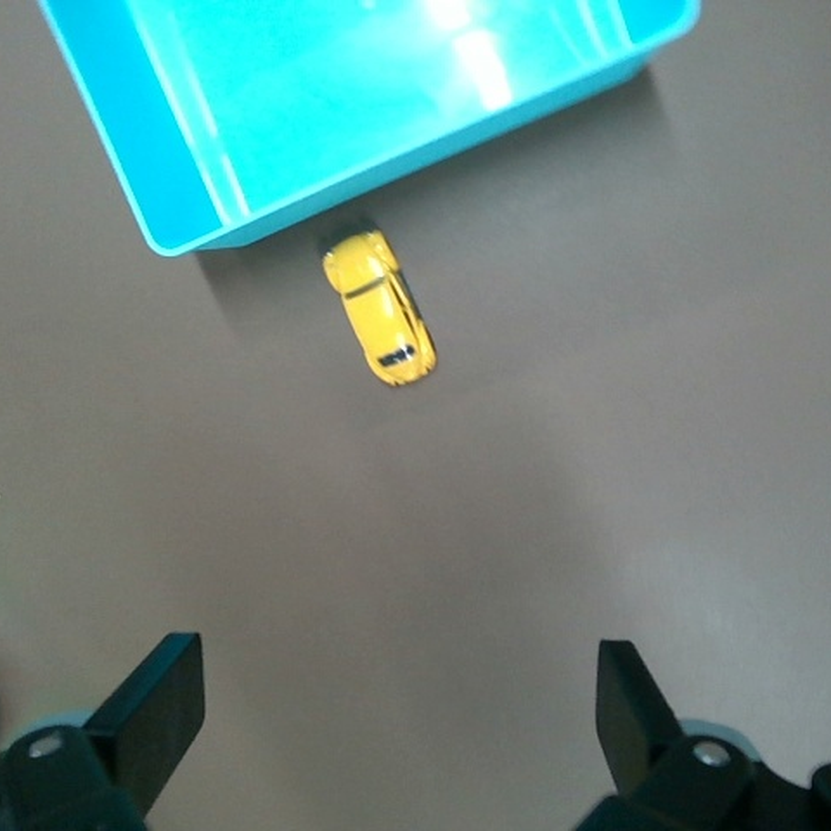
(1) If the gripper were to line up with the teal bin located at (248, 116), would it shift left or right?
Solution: left
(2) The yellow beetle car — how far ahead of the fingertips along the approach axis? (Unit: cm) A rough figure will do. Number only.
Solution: 30
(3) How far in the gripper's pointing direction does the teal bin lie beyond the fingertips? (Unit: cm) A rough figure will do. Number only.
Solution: 32
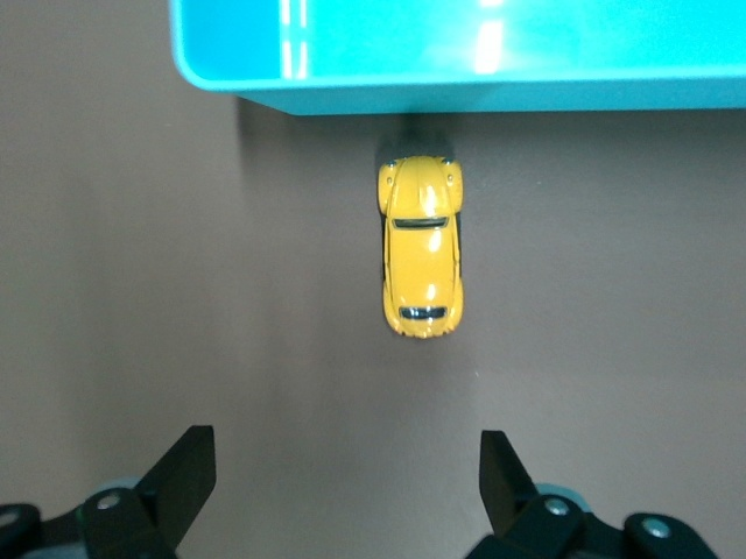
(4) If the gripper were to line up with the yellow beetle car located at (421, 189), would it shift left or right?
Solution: right
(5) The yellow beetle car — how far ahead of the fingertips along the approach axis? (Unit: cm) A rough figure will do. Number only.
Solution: 9
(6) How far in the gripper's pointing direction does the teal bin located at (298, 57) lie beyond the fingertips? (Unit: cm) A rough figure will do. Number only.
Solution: 12
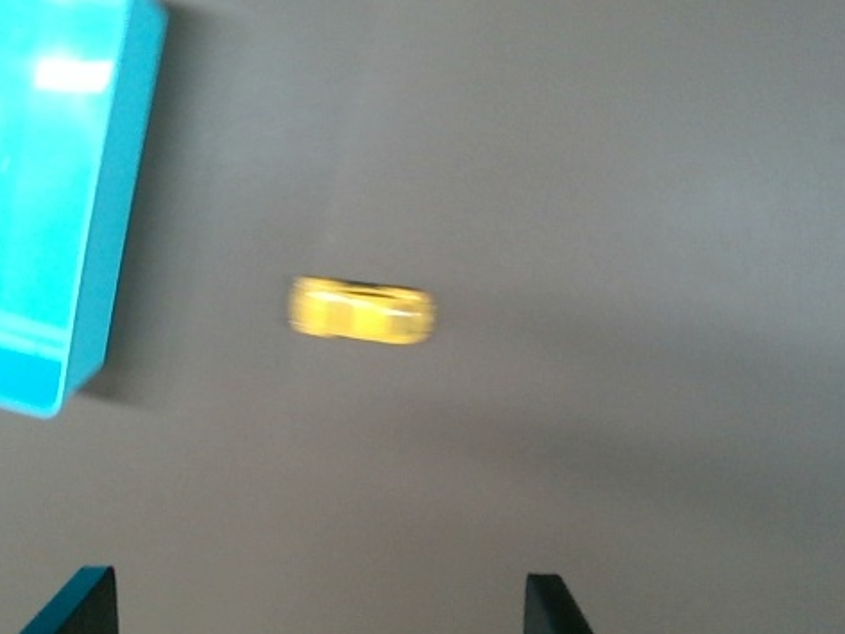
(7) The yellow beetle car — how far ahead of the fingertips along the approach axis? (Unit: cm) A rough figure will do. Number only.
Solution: 43
